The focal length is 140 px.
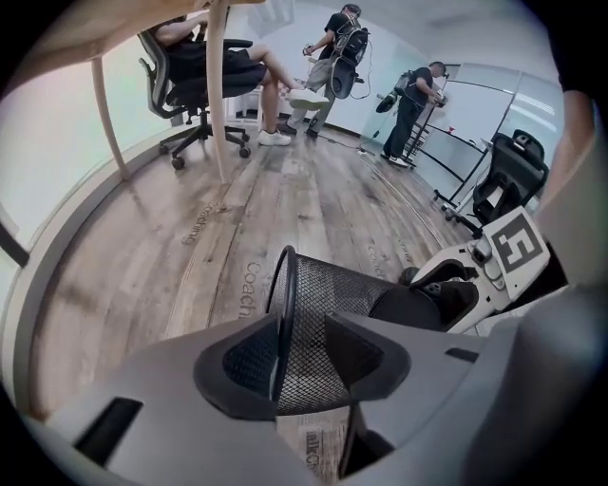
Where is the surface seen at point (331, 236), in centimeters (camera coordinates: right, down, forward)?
(10.8, -2.4, 50.4)

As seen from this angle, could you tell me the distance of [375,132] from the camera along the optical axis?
7.441 feet

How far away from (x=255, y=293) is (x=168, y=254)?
0.906 ft

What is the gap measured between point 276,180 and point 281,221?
0.958ft

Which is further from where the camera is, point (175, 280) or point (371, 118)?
point (371, 118)

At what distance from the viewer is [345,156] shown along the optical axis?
126.8 centimetres

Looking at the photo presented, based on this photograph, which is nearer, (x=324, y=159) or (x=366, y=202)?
(x=366, y=202)

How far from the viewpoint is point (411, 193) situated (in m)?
1.123

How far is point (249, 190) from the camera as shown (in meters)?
0.570

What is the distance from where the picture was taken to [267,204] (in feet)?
1.755

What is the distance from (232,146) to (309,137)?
1059 mm

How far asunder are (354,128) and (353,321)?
3728 mm

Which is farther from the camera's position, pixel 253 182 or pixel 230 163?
pixel 230 163

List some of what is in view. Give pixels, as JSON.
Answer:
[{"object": "wooden table leg", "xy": [218, 94]}]

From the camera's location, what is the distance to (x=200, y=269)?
32.2 cm

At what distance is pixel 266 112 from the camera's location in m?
0.792

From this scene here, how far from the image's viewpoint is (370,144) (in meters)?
2.403

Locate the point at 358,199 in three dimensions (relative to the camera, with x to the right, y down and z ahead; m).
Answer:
(0.315, -0.240, 0.732)
